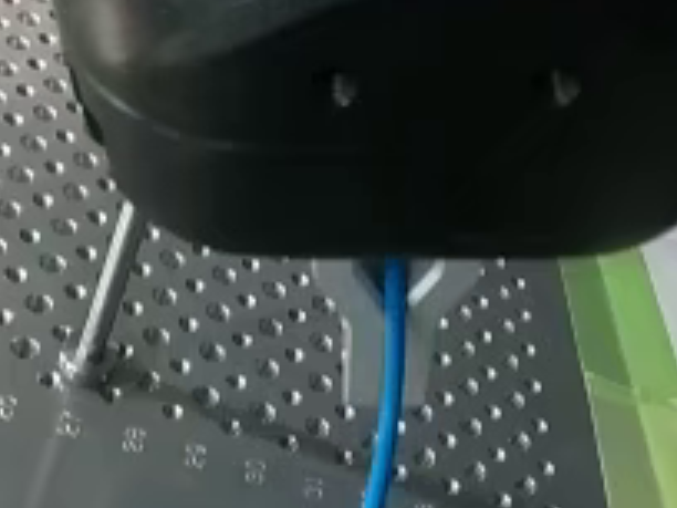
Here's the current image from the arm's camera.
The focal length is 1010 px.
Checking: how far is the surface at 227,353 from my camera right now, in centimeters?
~34.8 cm.
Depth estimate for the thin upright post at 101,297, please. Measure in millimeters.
~299 mm.
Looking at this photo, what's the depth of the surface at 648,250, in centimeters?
~50.4 cm.
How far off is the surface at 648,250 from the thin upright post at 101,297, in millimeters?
~304 mm.
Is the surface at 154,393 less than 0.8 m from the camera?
Yes.
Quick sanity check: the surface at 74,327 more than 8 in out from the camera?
Yes.
